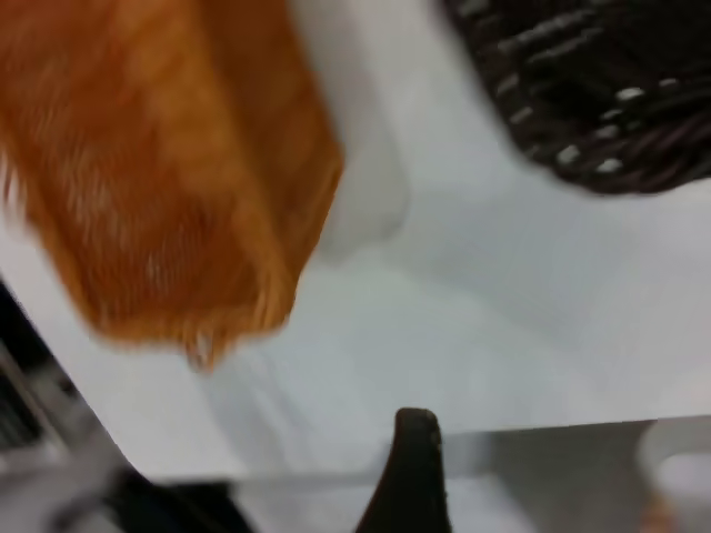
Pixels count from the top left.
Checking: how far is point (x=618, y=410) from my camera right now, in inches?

The camera is 12.4 in from point (x=618, y=410).

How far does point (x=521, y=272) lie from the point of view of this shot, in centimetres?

Around 31.1 cm.

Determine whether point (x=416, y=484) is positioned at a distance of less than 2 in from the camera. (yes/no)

No.

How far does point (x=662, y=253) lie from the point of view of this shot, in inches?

Estimated at 10.4 in.

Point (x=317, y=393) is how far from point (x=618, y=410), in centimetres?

Close to 21.3 cm.

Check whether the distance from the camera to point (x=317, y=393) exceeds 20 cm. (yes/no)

Yes.

